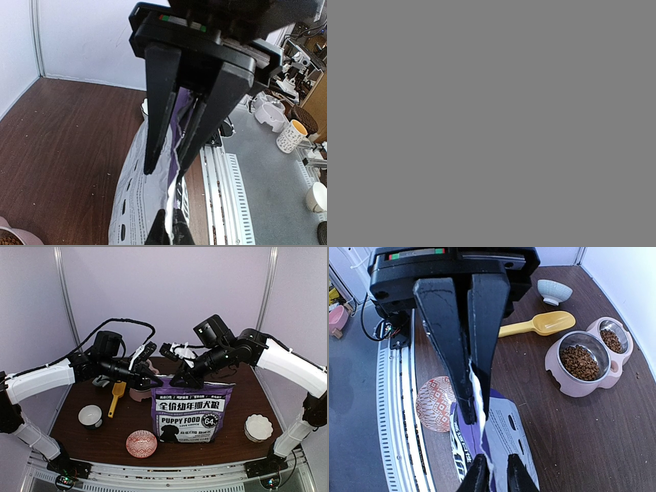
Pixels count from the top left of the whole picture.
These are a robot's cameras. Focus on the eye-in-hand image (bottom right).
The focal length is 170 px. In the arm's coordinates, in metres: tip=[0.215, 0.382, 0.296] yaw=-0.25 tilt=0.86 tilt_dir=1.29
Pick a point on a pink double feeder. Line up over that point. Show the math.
Pink double feeder: at (584, 385)
Spot straight below the gripper: (497, 458)
Gap right in the picture ~ 0.204 m
Gap up in the picture ~ 0.124 m
Picture right, in the arm's axes = (cos(yaw), sin(yaw)) = (cos(-0.25), sin(-0.25)) = (0.969, -0.247)
Picture up, in the arm's axes = (-sin(yaw), cos(yaw)) = (0.247, 0.969)
Move = gap right * picture right + gap up * picture up = 0.204 * (0.969, -0.247) + 0.124 * (0.247, 0.969) = (0.228, 0.070) m
Goal = tip + move = (0.215, 0.382) + (0.228, 0.070) = (0.443, 0.452) m
Distance to move = sqrt(0.228**2 + 0.070**2) = 0.239 m
Lined up already (within 0.02 m)? 0.239 >= 0.02, so no
